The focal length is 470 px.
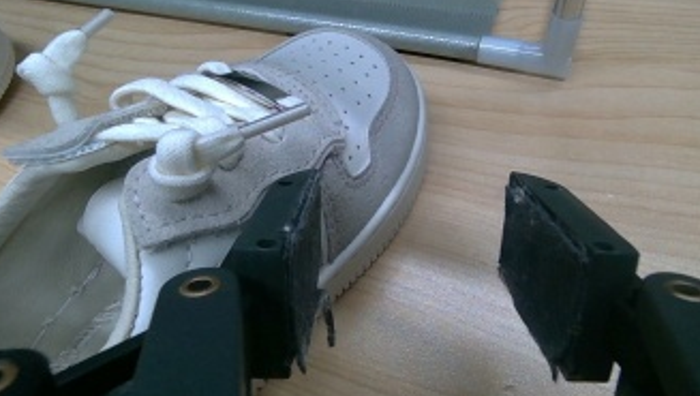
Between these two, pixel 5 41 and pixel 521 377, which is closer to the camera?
pixel 521 377

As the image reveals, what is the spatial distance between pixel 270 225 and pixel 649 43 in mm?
186

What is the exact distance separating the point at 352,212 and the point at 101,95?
0.153 m

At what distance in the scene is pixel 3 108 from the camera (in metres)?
0.212

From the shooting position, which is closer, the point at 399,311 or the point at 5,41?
the point at 399,311

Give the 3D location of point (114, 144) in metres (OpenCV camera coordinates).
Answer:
(-0.047, -0.011, 0.096)

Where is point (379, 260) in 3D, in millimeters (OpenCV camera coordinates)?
(10, 19, 145)

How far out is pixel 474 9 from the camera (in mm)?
205

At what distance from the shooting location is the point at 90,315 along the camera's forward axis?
12.2 cm

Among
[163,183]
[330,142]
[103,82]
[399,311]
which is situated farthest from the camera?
[103,82]

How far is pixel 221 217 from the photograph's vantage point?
0.094m

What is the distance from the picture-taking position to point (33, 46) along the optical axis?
0.774 feet

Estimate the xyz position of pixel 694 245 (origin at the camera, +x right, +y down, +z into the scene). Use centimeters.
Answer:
(10.3, 1.4, 13.3)

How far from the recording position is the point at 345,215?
0.367 feet

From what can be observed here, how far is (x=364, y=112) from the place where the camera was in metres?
0.121

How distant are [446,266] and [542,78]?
9.2 centimetres

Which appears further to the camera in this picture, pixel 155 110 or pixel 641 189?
pixel 641 189

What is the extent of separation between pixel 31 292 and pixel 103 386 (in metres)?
0.058

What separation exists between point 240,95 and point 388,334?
3.00 inches

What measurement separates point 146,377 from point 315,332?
8.8cm

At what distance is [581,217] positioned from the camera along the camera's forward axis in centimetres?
7.3

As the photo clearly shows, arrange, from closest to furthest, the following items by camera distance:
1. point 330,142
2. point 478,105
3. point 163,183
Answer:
1. point 163,183
2. point 330,142
3. point 478,105

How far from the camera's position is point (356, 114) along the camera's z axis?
12.0 centimetres
